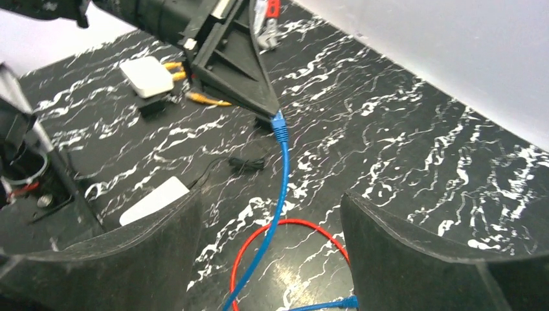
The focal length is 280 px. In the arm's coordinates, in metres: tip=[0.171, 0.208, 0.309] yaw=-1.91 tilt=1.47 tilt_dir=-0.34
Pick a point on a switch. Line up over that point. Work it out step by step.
Switch: pixel (155, 201)
Where the gripper would land: (261, 289)
Gap right in the image ≈ -0.167 m
Gap up in the image ≈ 0.122 m
Image right, in the arm's axes = (cos(yaw), sin(yaw)) = (cos(-1.91), sin(-1.91)) = (-0.333, -0.943)
Image up, in the arm's axes = (-sin(yaw), cos(yaw)) = (0.943, -0.333)
Move = gap right * image right + gap up * image up = -0.167 * (-0.333, -0.943) + 0.122 * (0.943, -0.333) = (0.171, 0.117) m
Goal = tip + move = (0.171, 0.208) + (0.171, 0.117) = (0.342, 0.325) m
Distance to move = sqrt(0.171^2 + 0.117^2) = 0.207 m
Lined up before moving (within 0.02 m)? 0.207 >= 0.02, so no
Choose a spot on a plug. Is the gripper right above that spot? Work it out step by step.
Plug: pixel (278, 124)
Where the gripper would land: (261, 289)
Gap right in the image ≈ 0.015 m
Gap up in the image ≈ 0.108 m
Image right, in the arm's axes = (cos(yaw), sin(yaw)) = (cos(-1.91), sin(-1.91)) = (-0.333, -0.943)
Image up, in the arm's axes = (-sin(yaw), cos(yaw)) = (0.943, -0.333)
Move = gap right * image right + gap up * image up = 0.015 * (-0.333, -0.943) + 0.108 * (0.943, -0.333) = (0.097, -0.050) m
Goal = tip + move = (0.171, 0.208) + (0.097, -0.050) = (0.268, 0.158) m
Distance to move = sqrt(0.097^2 + (-0.050)^2) = 0.109 m
Lined up (within 0.02 m)? 0.109 >= 0.02, so no
